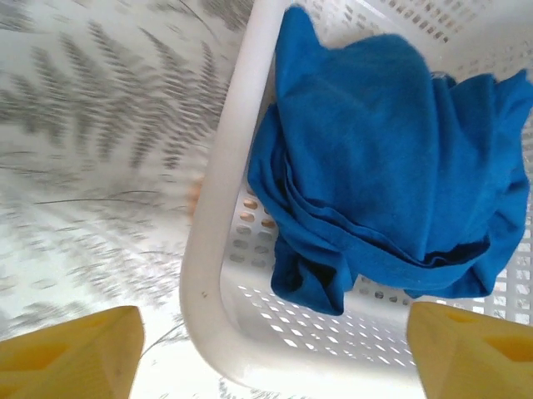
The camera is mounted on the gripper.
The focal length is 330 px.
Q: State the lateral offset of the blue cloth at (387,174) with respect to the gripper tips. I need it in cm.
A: 6.3 cm right.
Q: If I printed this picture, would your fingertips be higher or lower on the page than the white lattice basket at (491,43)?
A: Lower.
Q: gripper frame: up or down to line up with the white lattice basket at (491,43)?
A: Up.
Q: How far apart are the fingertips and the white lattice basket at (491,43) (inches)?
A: 14.2 in.
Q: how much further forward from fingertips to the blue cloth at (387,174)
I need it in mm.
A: 98 mm.
